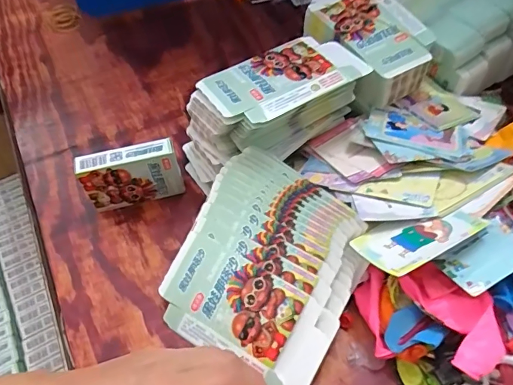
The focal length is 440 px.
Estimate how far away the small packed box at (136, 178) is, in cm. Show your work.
Edge pixels: (81, 185), (178, 165)
Physical size: about 9.9 cm
Size in pixels = sqrt((178 - 81)^2 + (185 - 165)^2) = 99 px
Depth = focal length * physical size / size in pixels = 440 * 9.9 / 99 = 44.0 cm
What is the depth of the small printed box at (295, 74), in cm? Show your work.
Edge pixels: (216, 108), (349, 51)
Physical size: about 13.6 cm
Size in pixels = sqrt((349 - 216)^2 + (108 - 51)^2) = 145 px
Depth = focal length * physical size / size in pixels = 440 * 13.6 / 145 = 41.3 cm
